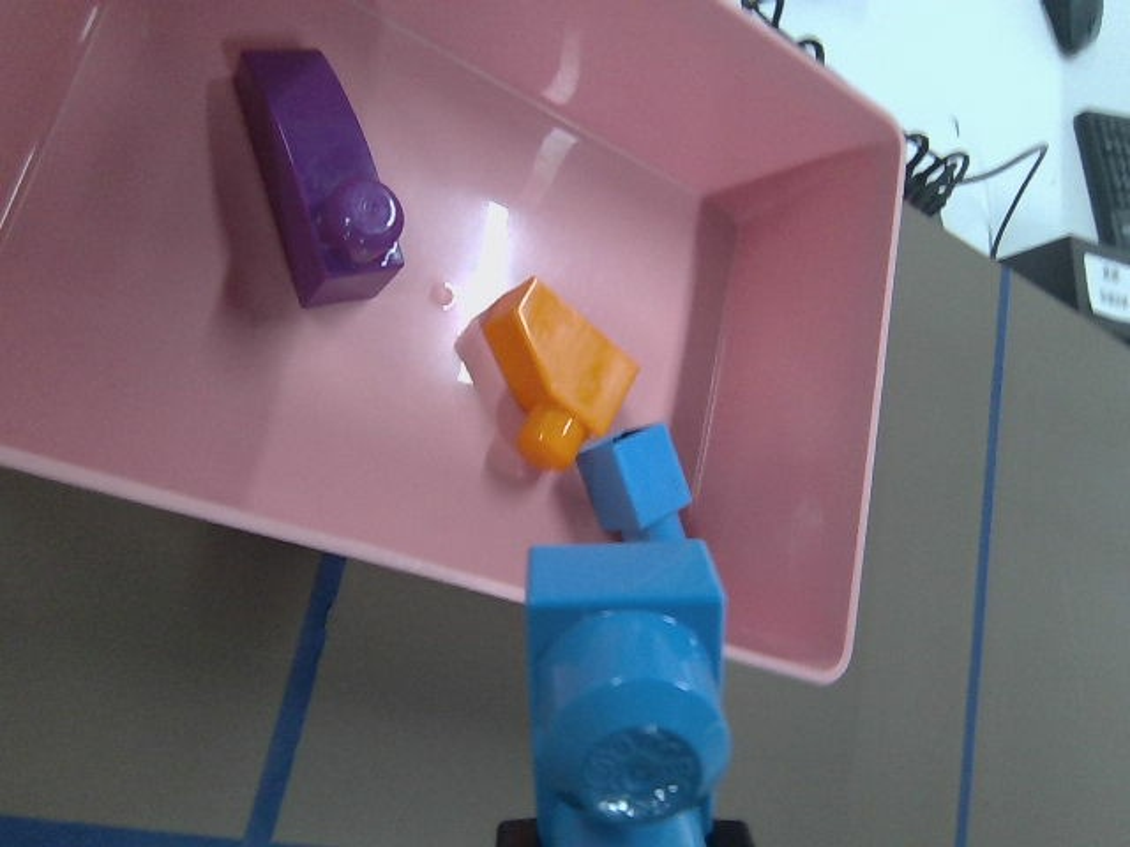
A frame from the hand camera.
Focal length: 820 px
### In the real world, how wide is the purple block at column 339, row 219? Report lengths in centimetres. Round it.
I'd estimate 4 centimetres.

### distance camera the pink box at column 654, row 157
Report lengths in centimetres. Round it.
The pink box at column 654, row 157 sits about 41 centimetres away.

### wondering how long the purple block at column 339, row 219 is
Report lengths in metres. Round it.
Around 0.10 metres, longest side.

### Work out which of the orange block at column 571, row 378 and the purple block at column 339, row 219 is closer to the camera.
That would be the purple block.

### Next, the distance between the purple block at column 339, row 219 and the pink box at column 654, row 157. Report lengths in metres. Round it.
Best guess: 0.19 metres.

